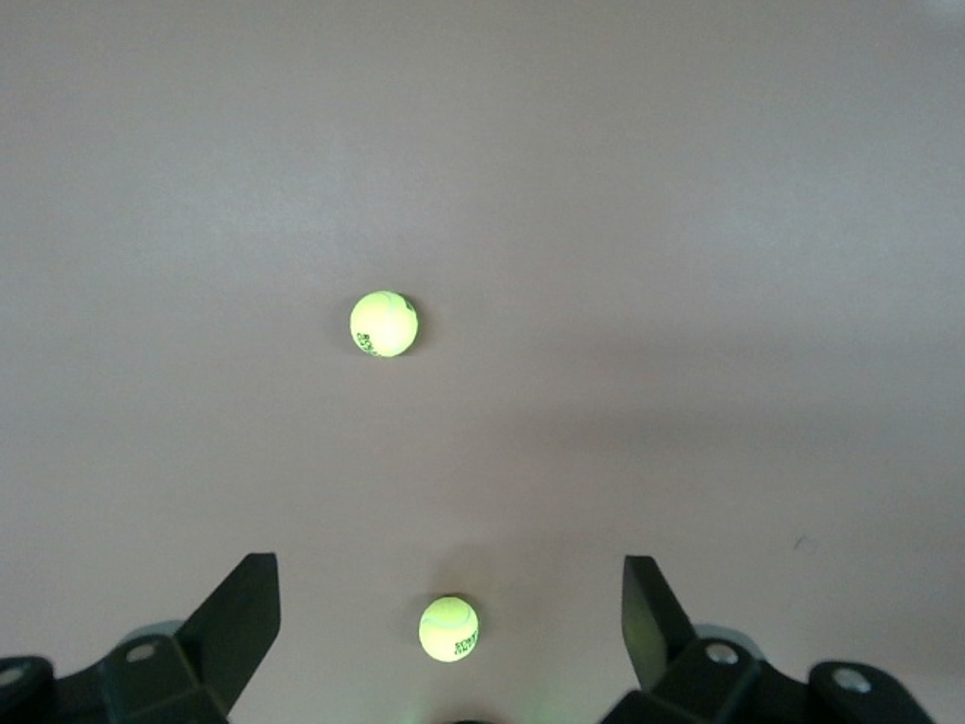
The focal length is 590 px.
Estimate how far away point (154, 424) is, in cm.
65.6
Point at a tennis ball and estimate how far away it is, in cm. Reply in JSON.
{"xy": [383, 323], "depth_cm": 58.0}
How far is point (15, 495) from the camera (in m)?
0.667
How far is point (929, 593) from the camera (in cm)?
70.5
